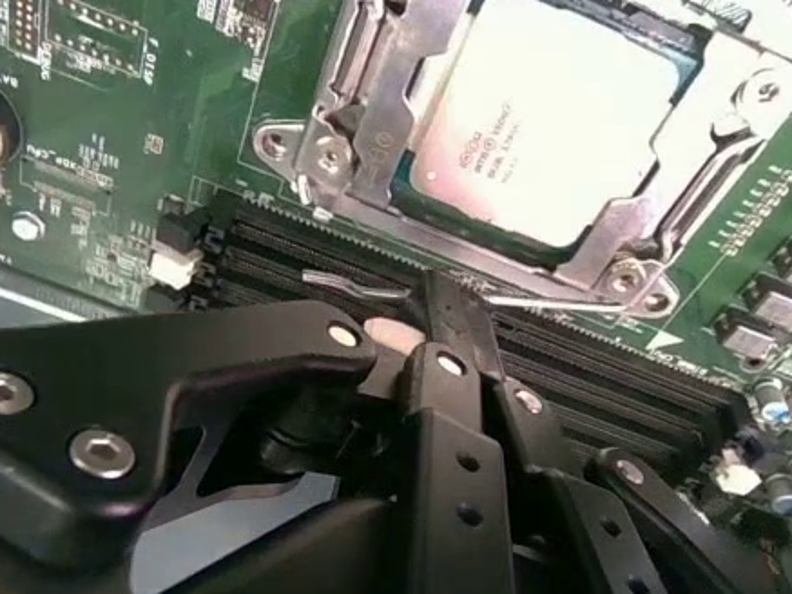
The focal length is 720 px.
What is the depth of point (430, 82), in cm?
13.6
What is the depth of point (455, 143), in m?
0.143
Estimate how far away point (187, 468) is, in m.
0.096
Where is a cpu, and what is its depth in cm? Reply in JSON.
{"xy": [560, 114], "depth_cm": 13.6}
